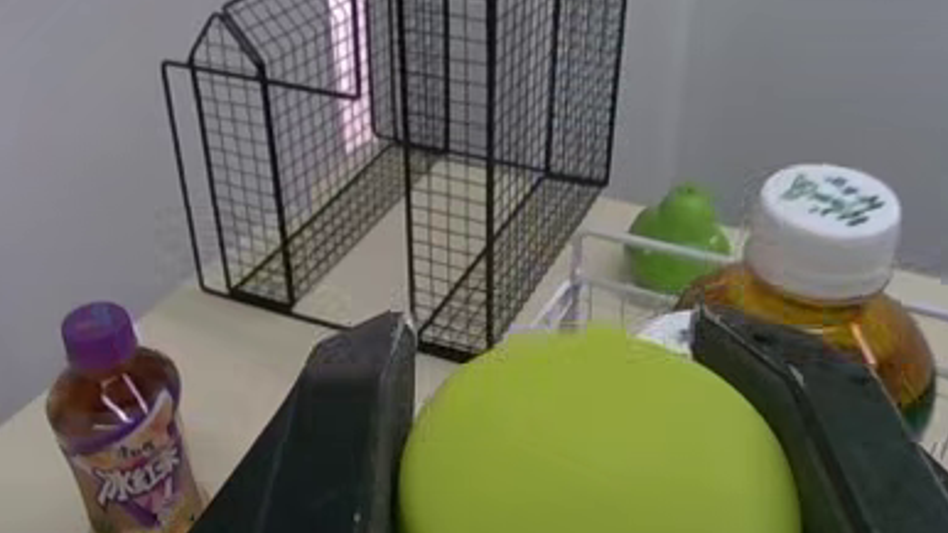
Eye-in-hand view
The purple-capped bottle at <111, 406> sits 43 centimetres from the camera.
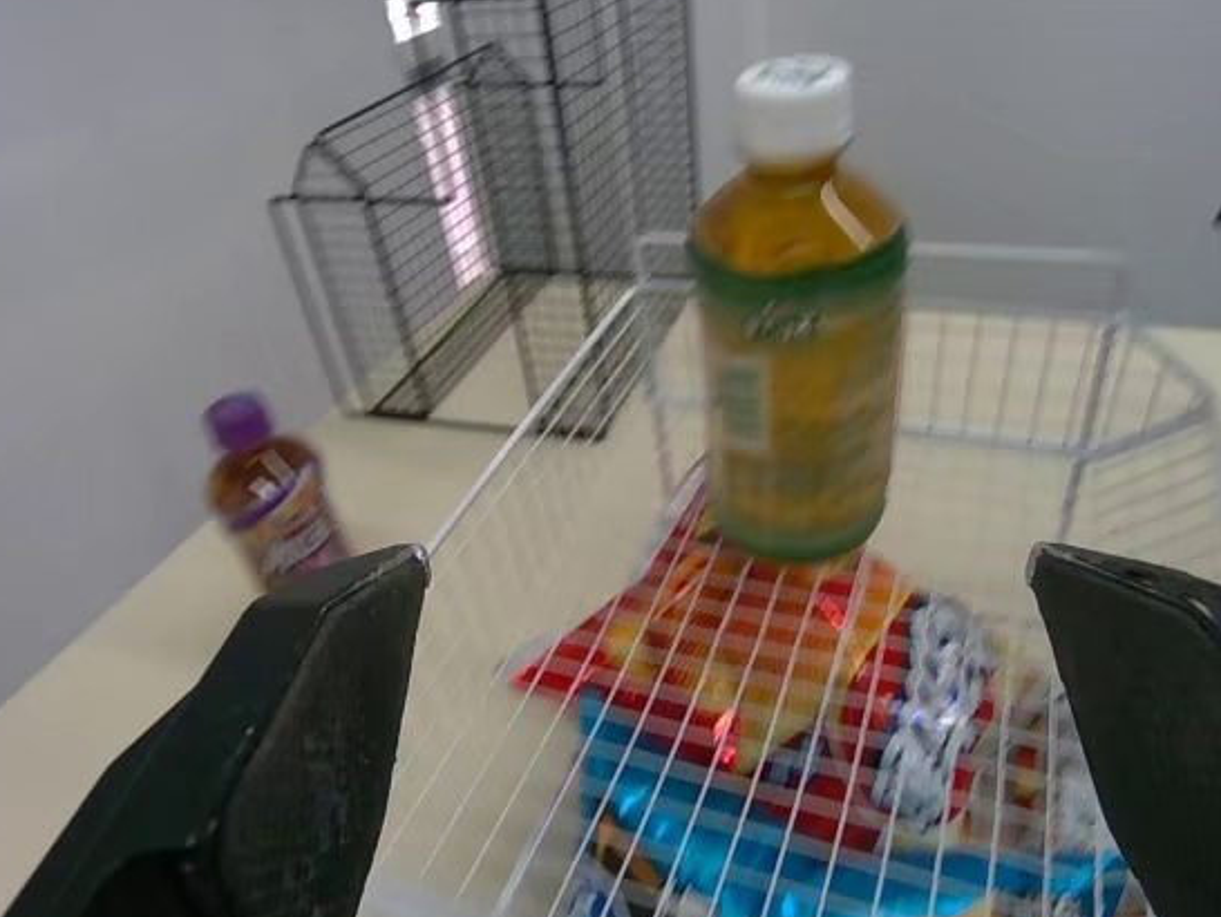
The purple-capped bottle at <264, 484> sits 44 centimetres from the camera.
